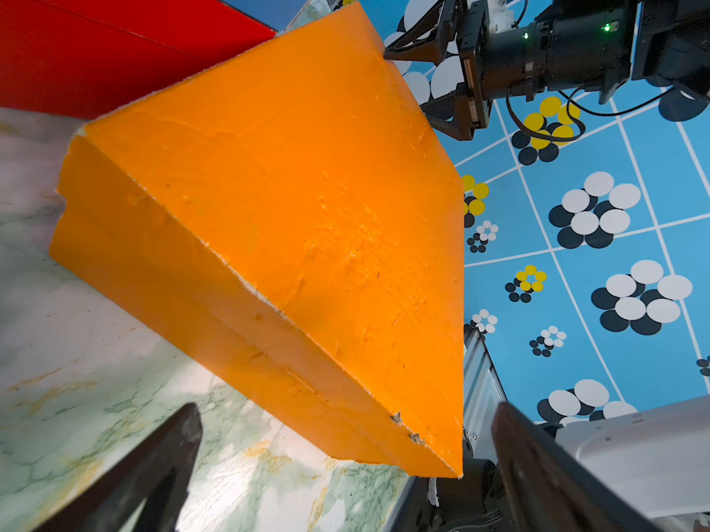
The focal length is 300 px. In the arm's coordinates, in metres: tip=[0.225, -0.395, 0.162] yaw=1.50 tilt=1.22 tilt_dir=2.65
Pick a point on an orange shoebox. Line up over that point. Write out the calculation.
Orange shoebox: at (293, 207)
Going straight down, the gripper lands at: (290, 423)
Error right in the image ≈ -0.011 m
Error up in the image ≈ 0.088 m
Image right, in the arm's axes = (cos(yaw), sin(yaw)) = (cos(1.50), sin(1.50)) = (0.071, 0.997)
Image up, in the arm's axes = (-sin(yaw), cos(yaw)) = (-0.997, 0.071)
Move = error right × image right + error up × image up = -0.011 × (0.071, 0.997) + 0.088 × (-0.997, 0.071) = (-0.089, -0.005) m
New position = tip + move = (0.225, -0.395) + (-0.089, -0.005) = (0.136, -0.400) m
Distance to move = √((-0.089)² + (-0.005)²) = 0.089 m
Already lined up (within 0.02 m)? 0.089 ≥ 0.02, so no
